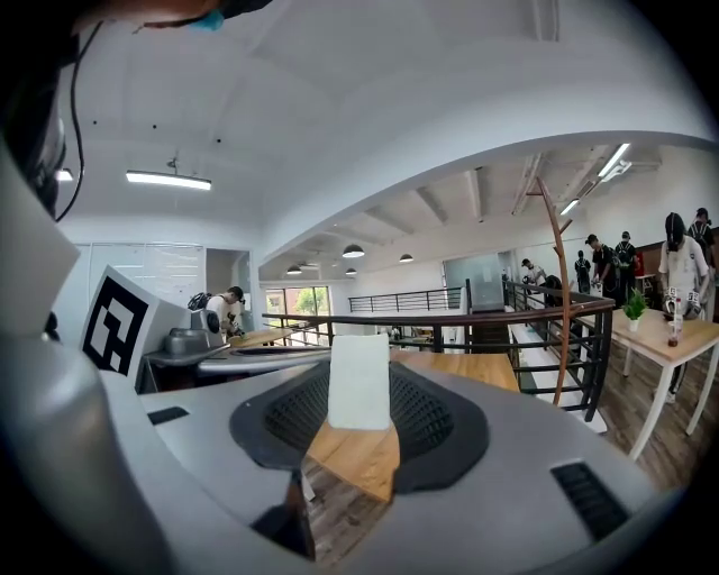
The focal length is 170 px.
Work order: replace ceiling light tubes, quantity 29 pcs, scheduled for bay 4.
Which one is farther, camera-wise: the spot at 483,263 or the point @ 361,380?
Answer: The spot at 483,263.
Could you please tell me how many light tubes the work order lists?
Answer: 29 pcs
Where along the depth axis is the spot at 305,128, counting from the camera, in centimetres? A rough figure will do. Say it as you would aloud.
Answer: One hundred eighty-two centimetres.
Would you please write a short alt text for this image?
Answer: A wide fisheye view of a bright indoor space with people, wooden tables and dark railings.
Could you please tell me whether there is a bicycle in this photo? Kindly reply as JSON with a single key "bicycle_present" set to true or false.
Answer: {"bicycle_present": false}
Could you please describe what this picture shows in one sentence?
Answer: A fisheye camera looks past grey equipment into a white-walled room where several people stand near a railing and a wooden table holding a small potted plant.
